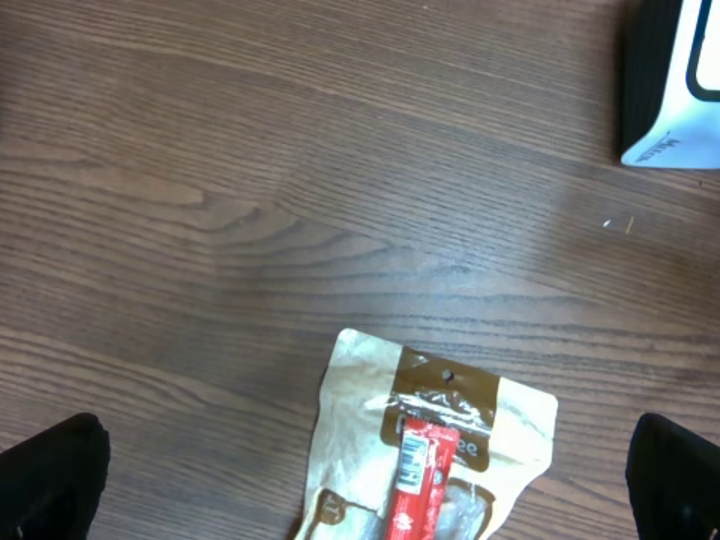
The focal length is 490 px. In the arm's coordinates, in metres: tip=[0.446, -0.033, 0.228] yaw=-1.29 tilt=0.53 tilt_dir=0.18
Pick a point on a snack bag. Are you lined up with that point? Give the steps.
Snack bag: pixel (399, 395)
Going straight down, the gripper lands at: (339, 346)
Offset right in the image: about 0.038 m
Offset up in the image: about -0.030 m
Image right, in the arm's axes = (cos(yaw), sin(yaw)) = (cos(-1.29), sin(-1.29)) = (0.277, -0.961)
Image up, in the arm's axes = (-sin(yaw), cos(yaw)) = (0.961, 0.277)
Move = offset right * image right + offset up * image up = 0.038 * (0.277, -0.961) + (-0.030) * (0.961, 0.277) = (-0.018, -0.045) m
New position = tip + move = (0.446, -0.033) + (-0.018, -0.045) = (0.428, -0.078) m
Length of the move = sqrt((-0.018)^2 + (-0.045)^2) = 0.048 m
Lined up (within 0.02 m)? 0.048 >= 0.02, so no
